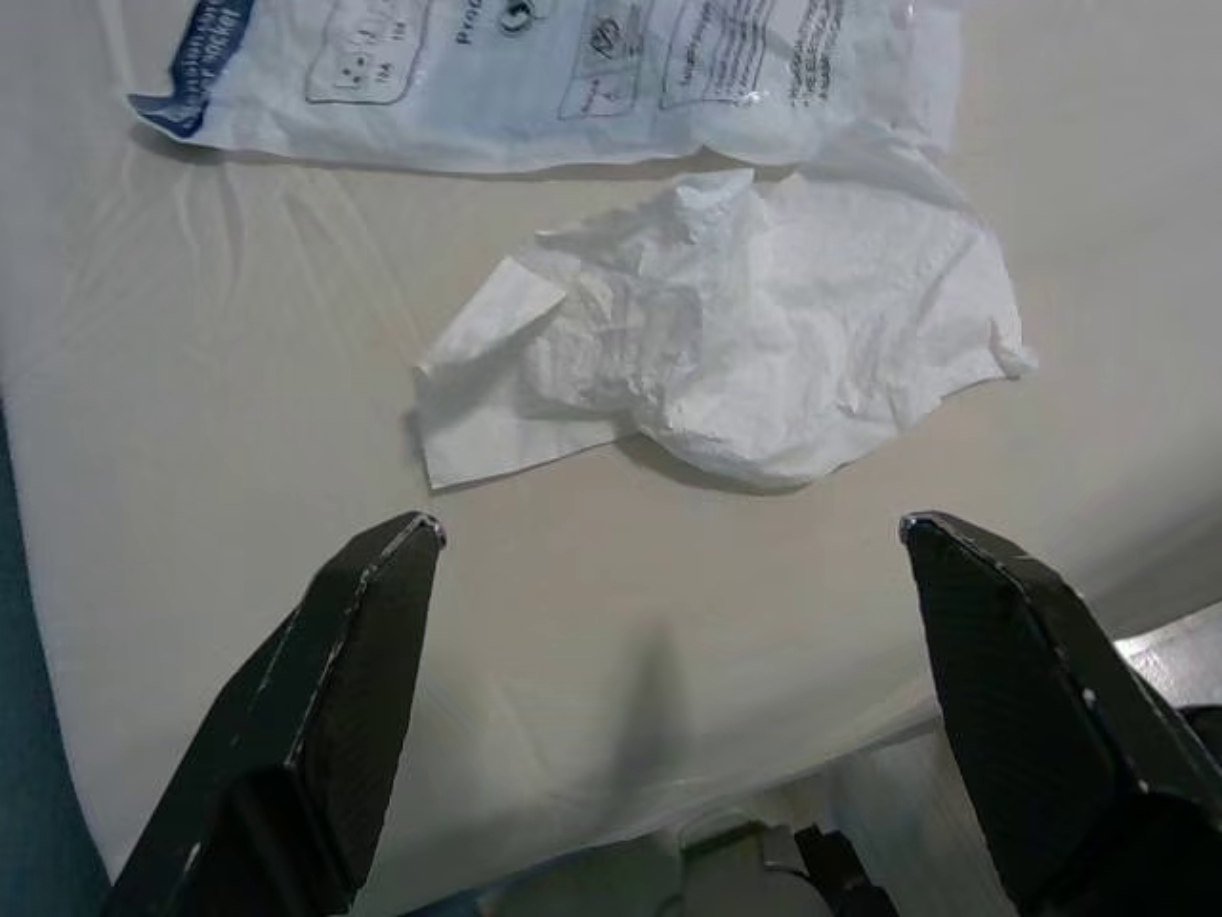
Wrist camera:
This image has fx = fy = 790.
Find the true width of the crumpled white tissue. 7.7cm
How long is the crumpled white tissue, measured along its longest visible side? 15.0cm
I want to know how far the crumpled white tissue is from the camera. 20.9cm
